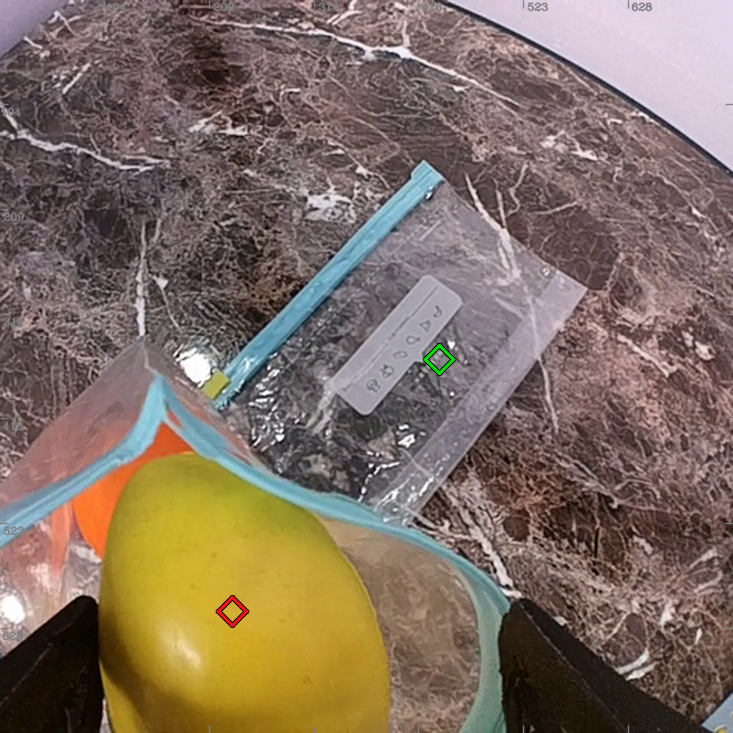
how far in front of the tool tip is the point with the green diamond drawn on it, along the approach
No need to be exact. Approx. 19 cm.
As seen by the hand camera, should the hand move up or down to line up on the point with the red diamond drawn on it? Up.
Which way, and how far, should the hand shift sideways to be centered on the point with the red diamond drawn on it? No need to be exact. Left: 1 cm.
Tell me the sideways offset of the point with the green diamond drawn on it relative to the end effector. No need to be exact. Right: 7 cm.
